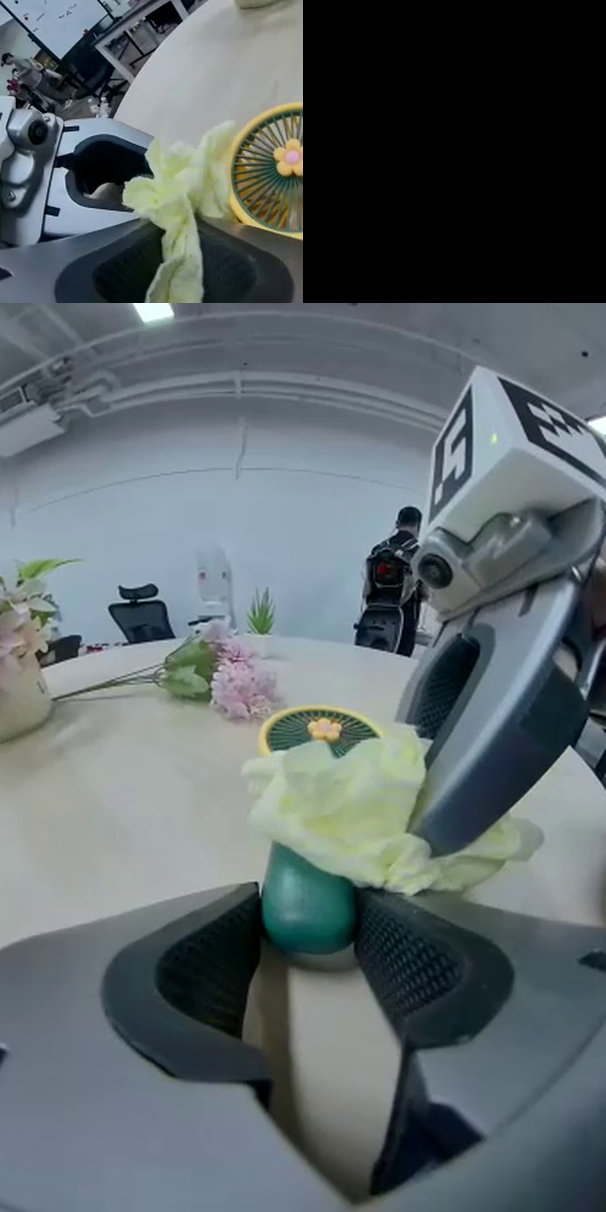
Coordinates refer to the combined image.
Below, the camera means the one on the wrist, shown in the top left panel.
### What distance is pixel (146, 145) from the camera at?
Around 159 millimetres

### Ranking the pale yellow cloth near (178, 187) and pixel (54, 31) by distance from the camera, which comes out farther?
Pixel (54, 31)

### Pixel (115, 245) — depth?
Around 77 millimetres

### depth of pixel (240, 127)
Around 155 millimetres

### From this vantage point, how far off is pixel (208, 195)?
Around 109 millimetres

